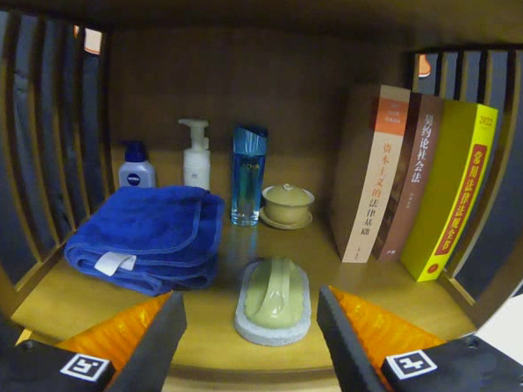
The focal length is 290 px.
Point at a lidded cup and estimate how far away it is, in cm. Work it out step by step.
Location: (287, 204)
Edges: (262, 204), (312, 209)
Size in the image = sqrt((312 - 262)^2 + (209 - 204)^2) = 50 px
Actual size: about 8.0 cm
Distance from the camera = focal length * actual size / size in the image = 290 * 8.0 / 50 = 46.4 cm
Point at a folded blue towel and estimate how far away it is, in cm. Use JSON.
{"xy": [149, 238], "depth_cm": 31.4}
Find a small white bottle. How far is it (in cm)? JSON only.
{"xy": [136, 167], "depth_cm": 45.5}
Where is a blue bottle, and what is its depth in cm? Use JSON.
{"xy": [248, 174], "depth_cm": 44.7}
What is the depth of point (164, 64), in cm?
42.9
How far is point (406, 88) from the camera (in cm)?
45.0
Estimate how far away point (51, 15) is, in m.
0.225
